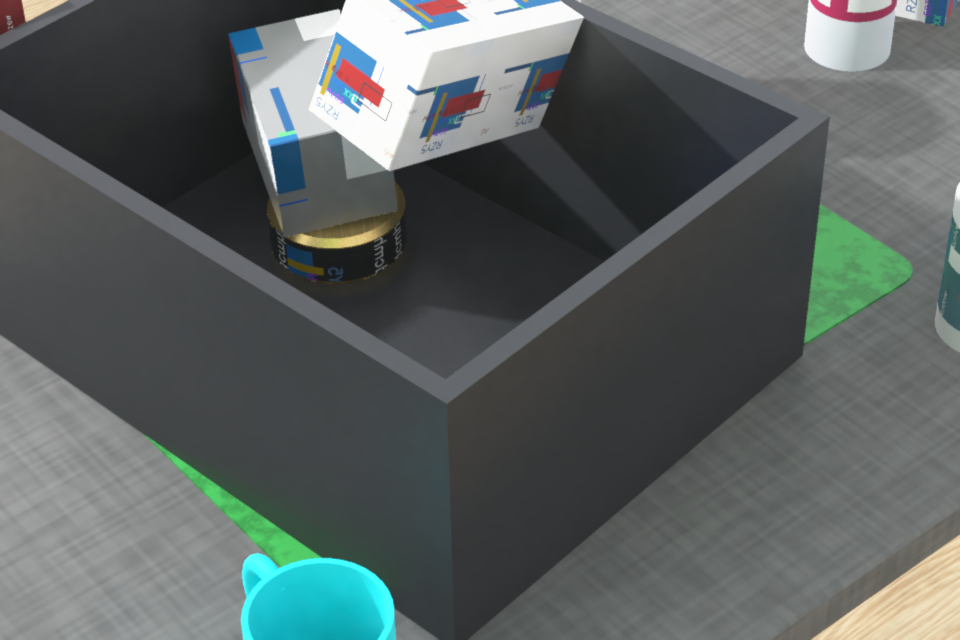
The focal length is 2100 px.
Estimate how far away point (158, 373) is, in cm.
113.8
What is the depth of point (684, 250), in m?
1.063
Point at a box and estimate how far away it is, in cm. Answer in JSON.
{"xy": [441, 73], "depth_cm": 111.4}
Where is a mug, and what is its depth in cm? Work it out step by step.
Pixel: (314, 601)
Opposite edges: (247, 597), (390, 597)
Apparent span = 390 - 247 = 143 px
True span ≈ 6.7 cm
Distance = focal length * true span / apparent span = 2100 * 6.7 / 143 = 98.4 cm
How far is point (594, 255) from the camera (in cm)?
130.0
